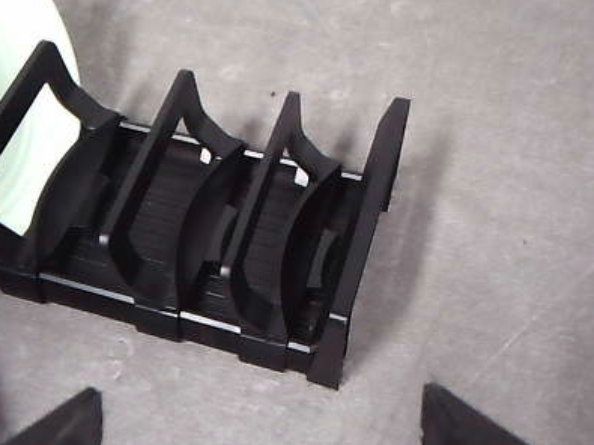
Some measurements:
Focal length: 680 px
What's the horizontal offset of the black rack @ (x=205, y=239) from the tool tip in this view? Left: 2.8 centimetres.
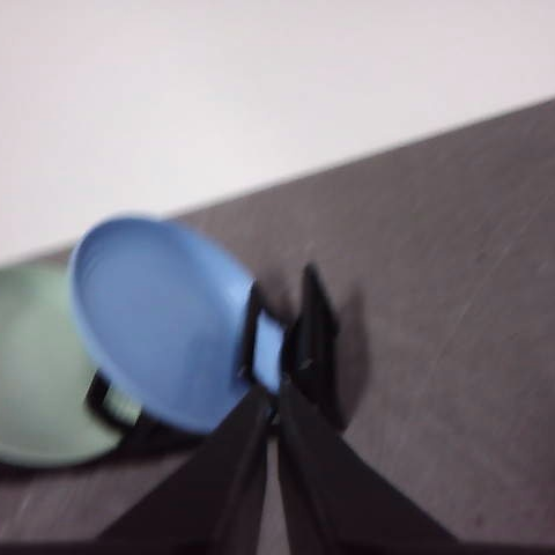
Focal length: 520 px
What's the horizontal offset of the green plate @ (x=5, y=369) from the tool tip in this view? Left: 22.4 centimetres.
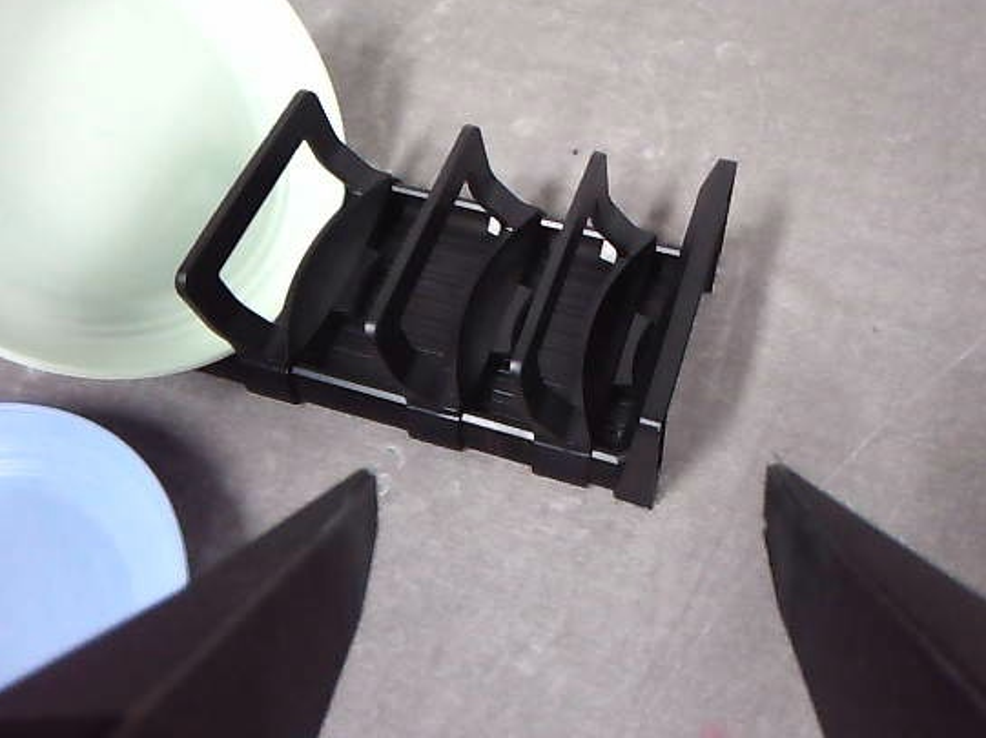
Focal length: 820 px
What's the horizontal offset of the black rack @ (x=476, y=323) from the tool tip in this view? Left: 3.9 centimetres.
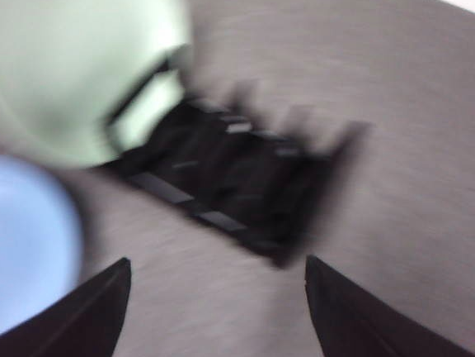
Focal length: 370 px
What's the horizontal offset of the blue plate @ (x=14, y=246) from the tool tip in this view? Left: 17.2 centimetres.
